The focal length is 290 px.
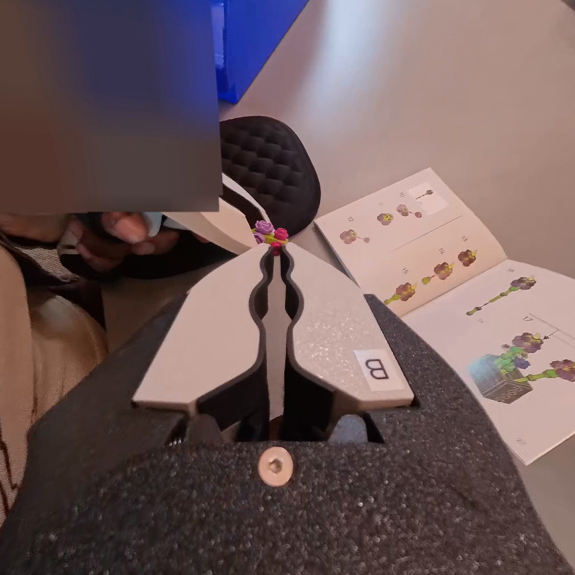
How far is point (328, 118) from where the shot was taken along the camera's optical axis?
0.897ft

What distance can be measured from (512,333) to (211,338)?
18.5 cm

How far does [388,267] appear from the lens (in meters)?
0.222

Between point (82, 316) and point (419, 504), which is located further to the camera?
point (82, 316)

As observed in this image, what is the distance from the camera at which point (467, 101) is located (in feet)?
0.920

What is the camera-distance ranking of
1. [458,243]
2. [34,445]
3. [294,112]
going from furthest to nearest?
[294,112]
[458,243]
[34,445]

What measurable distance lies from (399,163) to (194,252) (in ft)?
0.647

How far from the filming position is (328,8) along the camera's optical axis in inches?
12.63

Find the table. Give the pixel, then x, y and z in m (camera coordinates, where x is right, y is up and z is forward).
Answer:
(440, 100), at (0.154, 0.188, 0.281)

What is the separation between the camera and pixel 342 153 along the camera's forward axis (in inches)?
10.31

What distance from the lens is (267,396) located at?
0.199 metres

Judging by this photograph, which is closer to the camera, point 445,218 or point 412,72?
point 445,218

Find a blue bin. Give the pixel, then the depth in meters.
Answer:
[264,13], 0.240 meters

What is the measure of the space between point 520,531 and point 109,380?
3.24 inches

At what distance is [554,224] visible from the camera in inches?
9.52

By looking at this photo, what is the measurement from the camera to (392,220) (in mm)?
237

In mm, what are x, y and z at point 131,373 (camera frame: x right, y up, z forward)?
(-37, -20, 70)

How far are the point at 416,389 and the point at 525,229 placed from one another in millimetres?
249

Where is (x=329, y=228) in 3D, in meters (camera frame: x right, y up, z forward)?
(0.034, 0.049, 0.234)
